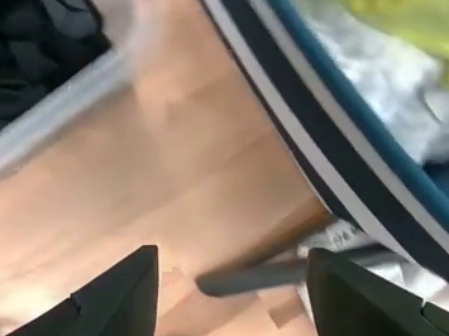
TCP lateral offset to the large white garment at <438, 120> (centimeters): 16.8 to the right
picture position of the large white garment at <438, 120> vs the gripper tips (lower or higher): higher
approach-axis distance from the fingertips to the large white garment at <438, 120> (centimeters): 20.6
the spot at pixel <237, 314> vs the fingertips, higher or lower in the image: lower
